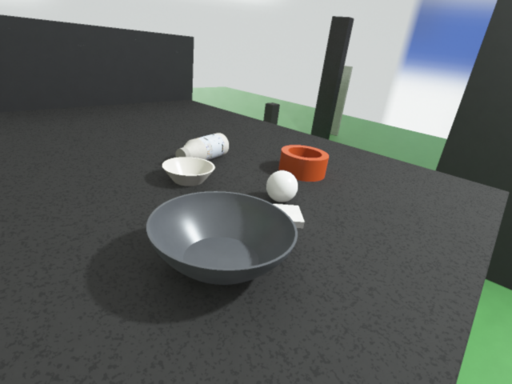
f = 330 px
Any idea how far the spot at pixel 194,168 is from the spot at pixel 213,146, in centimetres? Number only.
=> 8.5
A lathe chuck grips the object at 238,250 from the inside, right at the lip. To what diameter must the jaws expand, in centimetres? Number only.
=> 17.0
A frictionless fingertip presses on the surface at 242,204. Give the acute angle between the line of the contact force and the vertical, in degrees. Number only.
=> 62
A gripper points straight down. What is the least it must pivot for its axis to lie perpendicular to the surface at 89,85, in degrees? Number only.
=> 90
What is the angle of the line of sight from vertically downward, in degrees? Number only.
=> 65
